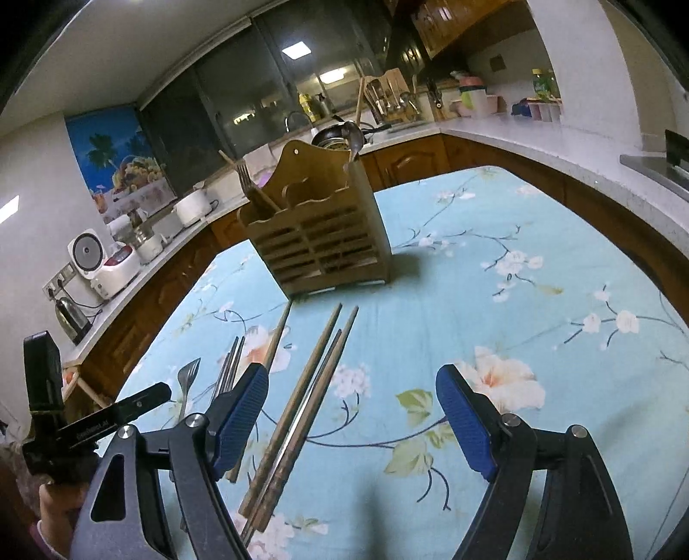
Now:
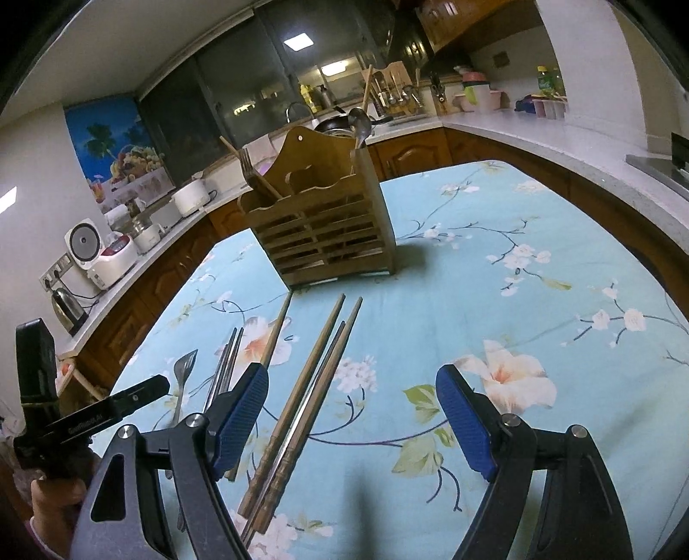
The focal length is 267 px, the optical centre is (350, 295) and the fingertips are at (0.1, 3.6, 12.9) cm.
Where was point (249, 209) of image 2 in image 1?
[248, 221]
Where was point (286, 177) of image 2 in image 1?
[283, 191]
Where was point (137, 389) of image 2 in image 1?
[141, 396]
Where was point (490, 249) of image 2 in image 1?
[483, 256]
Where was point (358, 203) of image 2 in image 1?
[353, 215]
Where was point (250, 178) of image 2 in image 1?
[249, 191]
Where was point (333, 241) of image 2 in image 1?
[329, 252]
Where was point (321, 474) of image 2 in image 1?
[318, 475]
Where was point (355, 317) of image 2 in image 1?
[351, 325]
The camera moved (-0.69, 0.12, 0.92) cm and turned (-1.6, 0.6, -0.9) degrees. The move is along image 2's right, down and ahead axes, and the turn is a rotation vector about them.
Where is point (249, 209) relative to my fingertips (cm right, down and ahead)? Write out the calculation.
Match in image 1: (248, 221)
Lens distortion: small
With the camera's turn undone = (248, 221) rotated by (1.6, -0.6, 0.9) degrees = (245, 211)
Parallax in x = 245 - 249 = -4 px, too small to triangulate
Depth ≈ 27.9 cm
Right of the camera ≈ -11.7 cm
Down from the camera ≈ -9.9 cm
From the fingertips = (right, down, depth) - fingertips = (-11.7, -9.9, 27.9) - (0.1, 3.6, 12.9) = (-11.8, -13.5, 15.0) cm
Between the fingers? no
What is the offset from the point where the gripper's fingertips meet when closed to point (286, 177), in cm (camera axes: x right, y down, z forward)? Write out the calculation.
Match in image 1: (283, 191)
Lens distortion: small
With the camera's turn undone = (283, 191) rotated by (1.6, -0.6, 0.9) degrees = (281, 181)
Parallax in x = 281 - 286 = -5 px, too small to triangulate
Depth ≈ 24.5 cm
Right of the camera ≈ -6.5 cm
Down from the camera ≈ -11.9 cm
From the fingertips = (right, down, depth) - fingertips = (-6.5, -11.9, 24.5) - (0.1, 3.6, 12.9) = (-6.6, -15.5, 11.6) cm
Between the fingers? no
